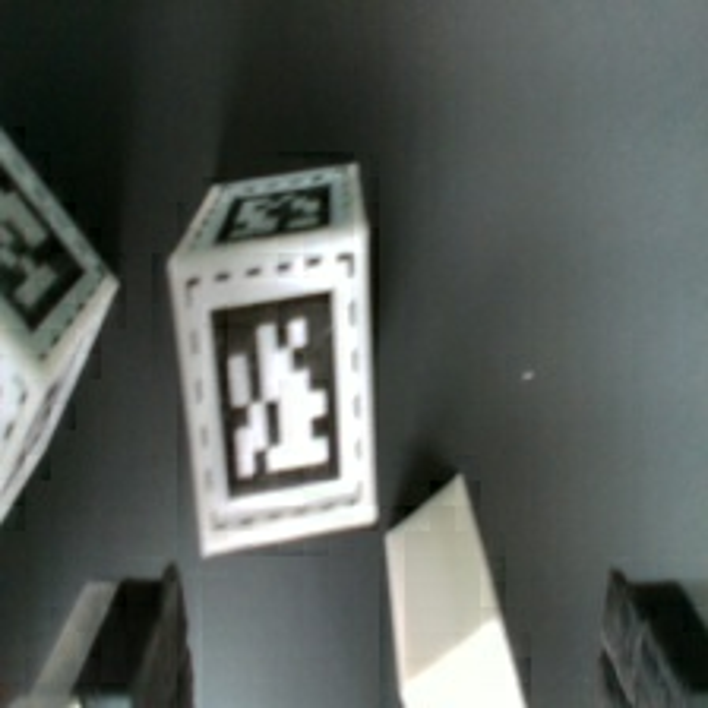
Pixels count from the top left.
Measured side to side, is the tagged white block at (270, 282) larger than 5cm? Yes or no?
No.
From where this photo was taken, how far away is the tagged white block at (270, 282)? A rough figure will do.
8cm.
